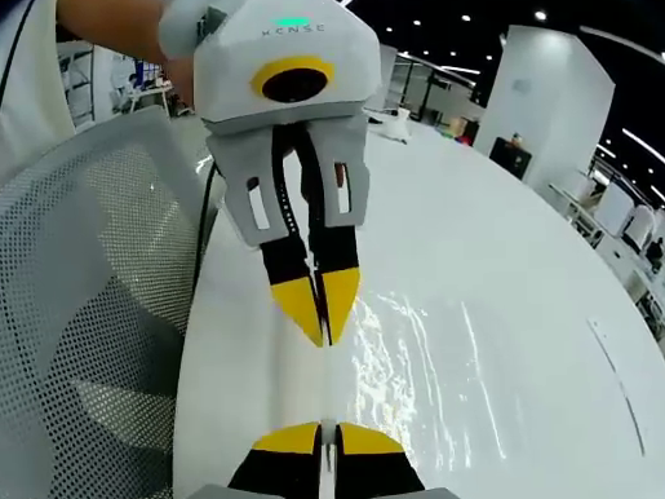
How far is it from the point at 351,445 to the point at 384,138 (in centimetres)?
89.4

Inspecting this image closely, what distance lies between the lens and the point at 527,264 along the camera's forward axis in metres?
0.390

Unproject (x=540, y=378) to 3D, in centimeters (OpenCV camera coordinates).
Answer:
(22.5, 12.5, 20.3)

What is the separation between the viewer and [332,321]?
0.146m

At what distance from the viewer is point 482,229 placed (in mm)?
442

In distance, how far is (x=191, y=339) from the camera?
0.179 metres

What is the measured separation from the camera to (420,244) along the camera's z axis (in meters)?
0.345

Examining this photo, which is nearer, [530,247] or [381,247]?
[381,247]

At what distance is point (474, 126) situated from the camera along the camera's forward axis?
2737 mm

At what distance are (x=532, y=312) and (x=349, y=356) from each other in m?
0.274

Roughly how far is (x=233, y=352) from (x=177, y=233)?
0.530ft

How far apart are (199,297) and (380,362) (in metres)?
0.160

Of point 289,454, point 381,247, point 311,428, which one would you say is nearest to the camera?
point 289,454

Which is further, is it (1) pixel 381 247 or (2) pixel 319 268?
(1) pixel 381 247

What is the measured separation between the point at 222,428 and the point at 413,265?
255 mm

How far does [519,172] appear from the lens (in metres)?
2.026

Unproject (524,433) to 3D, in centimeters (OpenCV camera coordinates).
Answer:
(17.3, 15.1, 15.3)

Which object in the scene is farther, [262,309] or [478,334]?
[478,334]

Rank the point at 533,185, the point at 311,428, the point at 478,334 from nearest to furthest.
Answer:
the point at 311,428, the point at 478,334, the point at 533,185

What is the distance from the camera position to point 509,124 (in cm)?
212.1

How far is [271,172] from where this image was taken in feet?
0.405

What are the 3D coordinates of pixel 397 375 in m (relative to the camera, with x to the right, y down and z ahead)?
(0.050, 0.095, 0.189)

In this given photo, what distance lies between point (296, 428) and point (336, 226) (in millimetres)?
95
